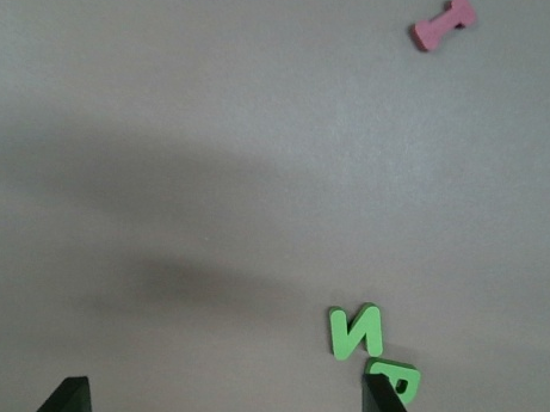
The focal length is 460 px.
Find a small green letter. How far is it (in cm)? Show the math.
Pixel: (368, 325)
Edge pixels: (332, 334), (380, 329)
Apparent size = sqrt((380 - 332)^2 + (334 - 329)^2) = 48 px
True size ≈ 2.9 cm
Depth = focal length * true size / apparent size = 460 * 2.9 / 48 = 27.8 cm
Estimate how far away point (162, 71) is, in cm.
26.0
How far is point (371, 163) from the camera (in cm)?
26.8
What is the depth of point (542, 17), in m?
0.258
